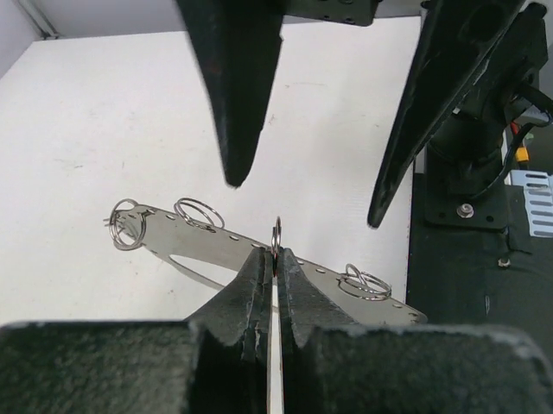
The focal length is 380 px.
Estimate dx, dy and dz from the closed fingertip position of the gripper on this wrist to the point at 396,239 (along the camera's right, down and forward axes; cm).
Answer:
(11.1, 1.1, 19.7)

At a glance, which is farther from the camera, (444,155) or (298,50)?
(298,50)

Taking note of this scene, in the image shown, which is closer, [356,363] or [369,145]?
[356,363]

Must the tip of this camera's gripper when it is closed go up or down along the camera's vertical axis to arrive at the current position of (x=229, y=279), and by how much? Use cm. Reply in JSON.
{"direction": "down", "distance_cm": 5.1}

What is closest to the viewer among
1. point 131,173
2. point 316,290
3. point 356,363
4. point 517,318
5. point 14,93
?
point 356,363

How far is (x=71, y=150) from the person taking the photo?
53.9 centimetres

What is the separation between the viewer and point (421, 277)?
0.322 meters

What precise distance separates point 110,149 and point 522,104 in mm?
481

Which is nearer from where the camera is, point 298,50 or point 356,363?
point 356,363

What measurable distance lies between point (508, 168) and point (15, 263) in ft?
1.784

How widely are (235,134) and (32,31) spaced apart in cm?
75.9

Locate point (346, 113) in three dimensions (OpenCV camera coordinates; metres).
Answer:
(0.085, -0.112, 0.449)

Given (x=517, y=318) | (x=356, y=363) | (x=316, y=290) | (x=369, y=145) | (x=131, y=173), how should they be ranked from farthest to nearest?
(x=131, y=173)
(x=369, y=145)
(x=517, y=318)
(x=316, y=290)
(x=356, y=363)

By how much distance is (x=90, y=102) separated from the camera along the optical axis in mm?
593

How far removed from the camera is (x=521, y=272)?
12.00 inches

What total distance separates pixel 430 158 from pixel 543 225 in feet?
0.371

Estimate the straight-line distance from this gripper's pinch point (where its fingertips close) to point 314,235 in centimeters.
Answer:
22.4

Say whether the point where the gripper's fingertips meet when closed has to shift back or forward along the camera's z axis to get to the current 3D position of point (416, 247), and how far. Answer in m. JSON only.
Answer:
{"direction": "forward", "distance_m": 0.187}

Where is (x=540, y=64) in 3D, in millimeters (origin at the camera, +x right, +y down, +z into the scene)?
(197, -106, 274)

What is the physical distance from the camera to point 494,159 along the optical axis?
34.6cm

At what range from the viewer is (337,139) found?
430 mm

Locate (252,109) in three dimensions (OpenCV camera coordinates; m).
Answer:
(-0.010, -0.043, 0.166)

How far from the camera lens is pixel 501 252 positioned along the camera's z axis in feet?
1.041

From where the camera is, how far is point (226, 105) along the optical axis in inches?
5.82

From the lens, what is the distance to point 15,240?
0.471 metres

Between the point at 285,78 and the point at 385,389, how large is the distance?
51.6cm

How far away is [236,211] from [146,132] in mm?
207
